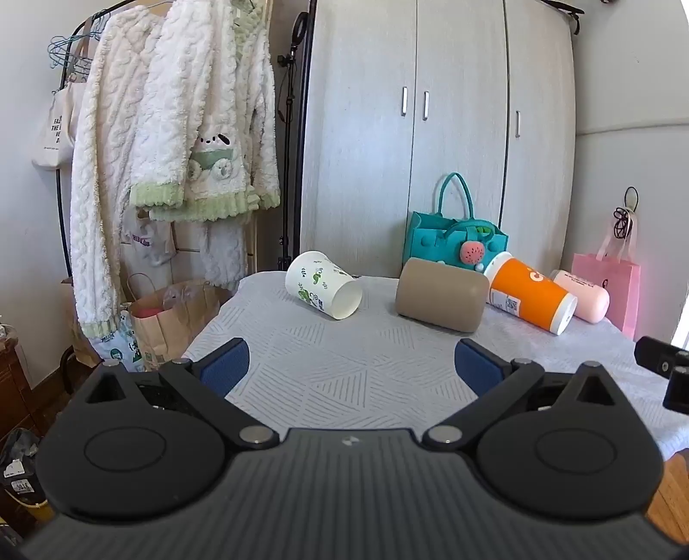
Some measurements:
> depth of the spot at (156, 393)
7.8cm
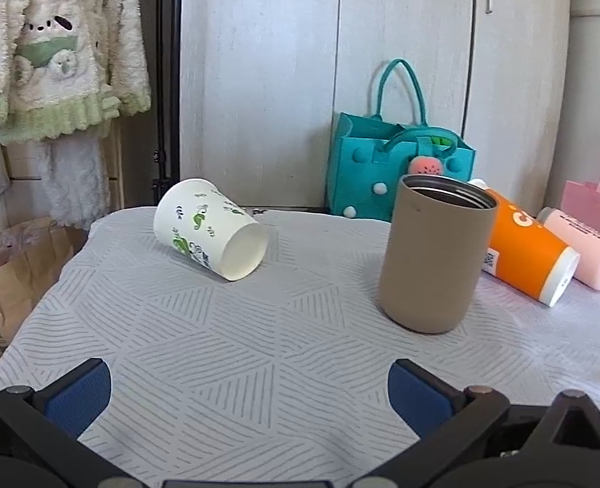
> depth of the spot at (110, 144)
102.0cm
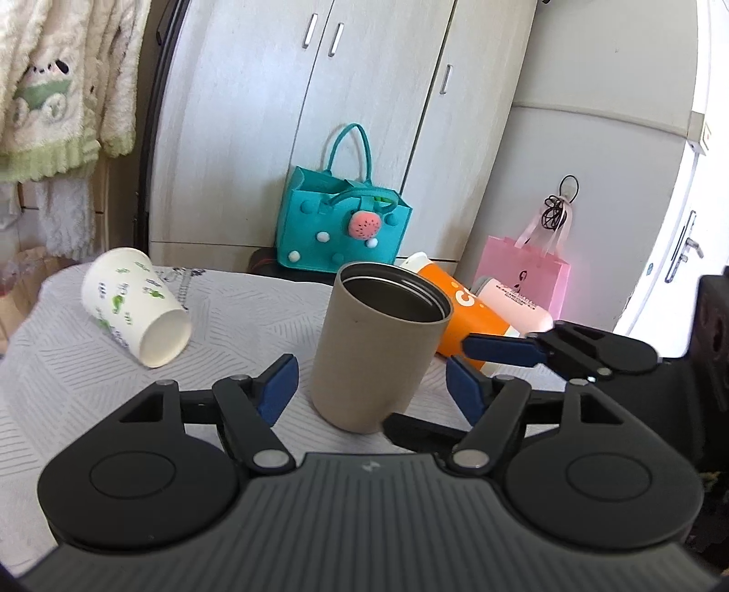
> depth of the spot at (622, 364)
14.7cm
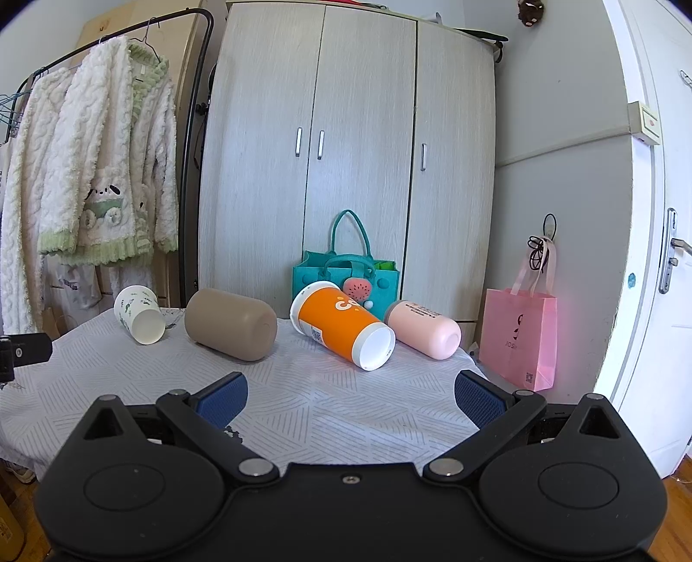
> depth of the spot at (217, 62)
81.2cm
